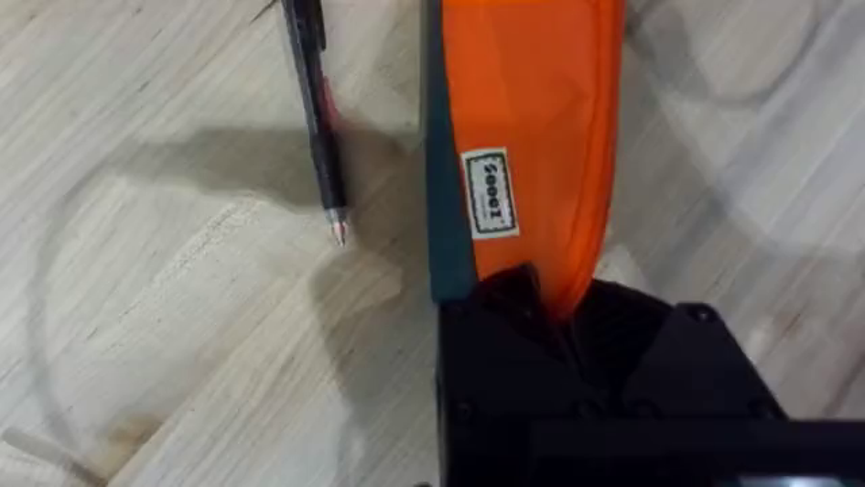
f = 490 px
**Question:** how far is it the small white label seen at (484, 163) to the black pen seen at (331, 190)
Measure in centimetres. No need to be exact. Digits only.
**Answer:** 7

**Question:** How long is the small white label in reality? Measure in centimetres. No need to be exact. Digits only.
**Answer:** 3

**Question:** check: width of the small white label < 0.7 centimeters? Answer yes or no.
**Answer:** No

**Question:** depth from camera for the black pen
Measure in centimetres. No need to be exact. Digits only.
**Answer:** 22

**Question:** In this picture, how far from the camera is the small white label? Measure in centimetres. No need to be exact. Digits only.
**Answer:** 19

